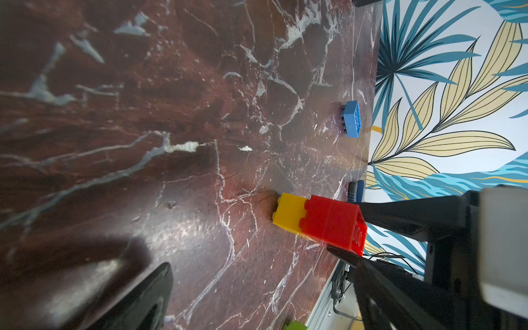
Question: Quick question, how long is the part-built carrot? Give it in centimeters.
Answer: Around 8.0 cm.

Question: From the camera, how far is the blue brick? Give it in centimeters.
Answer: Around 34.5 cm.

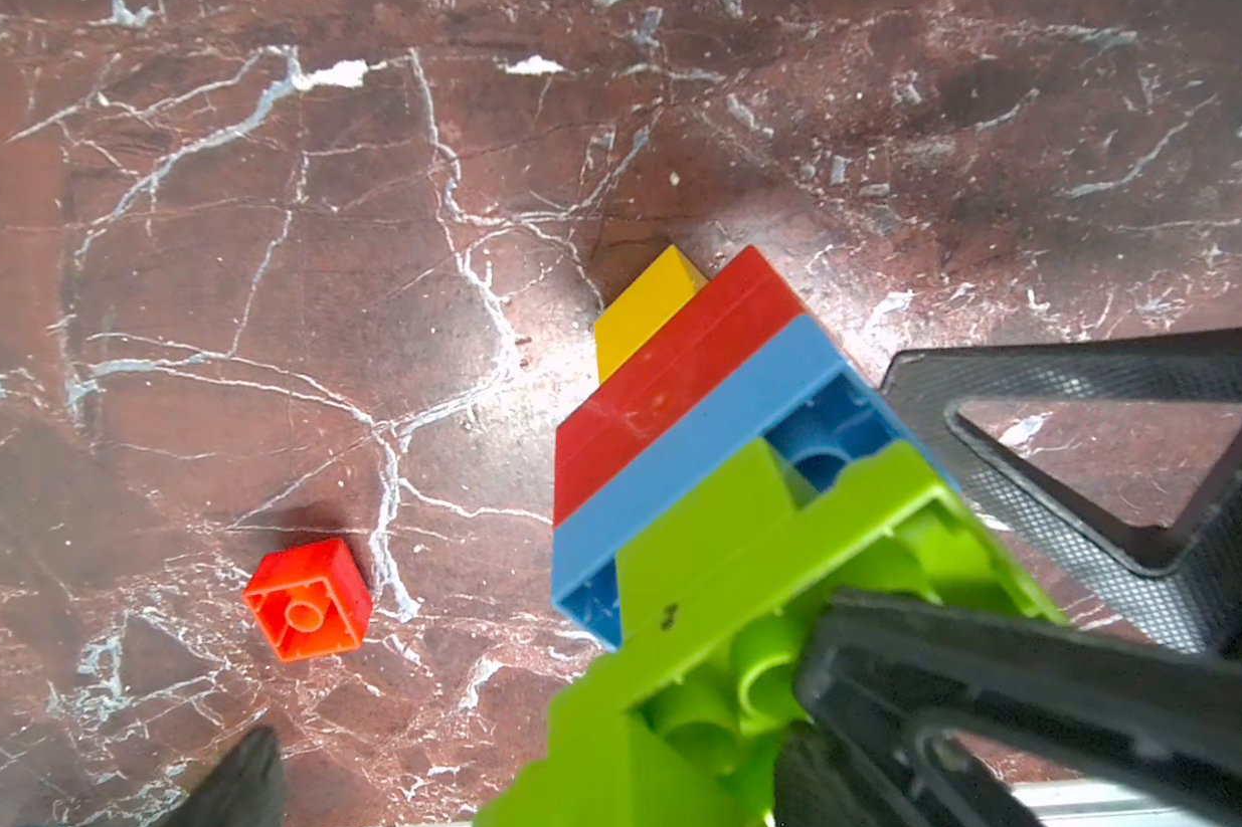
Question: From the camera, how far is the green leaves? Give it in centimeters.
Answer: Around 8.2 cm.

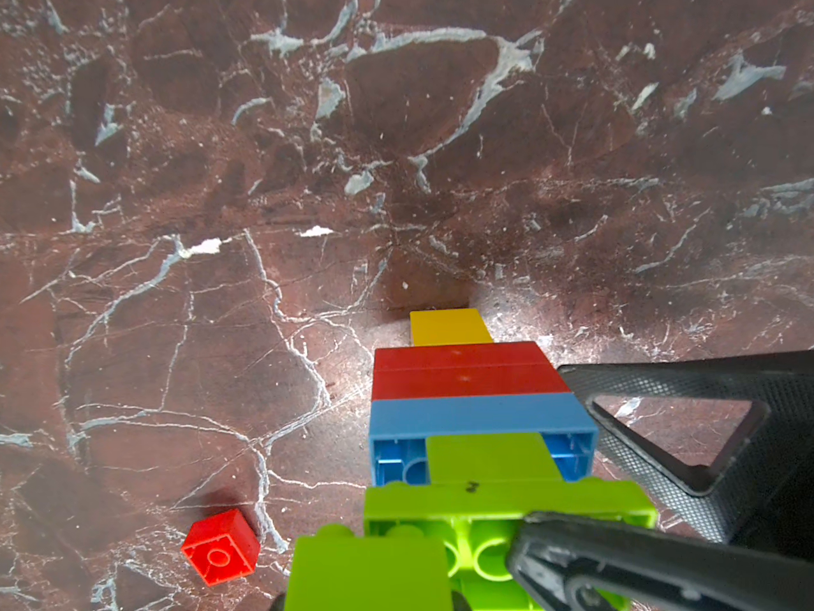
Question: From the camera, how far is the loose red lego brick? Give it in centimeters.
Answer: Around 25.6 cm.

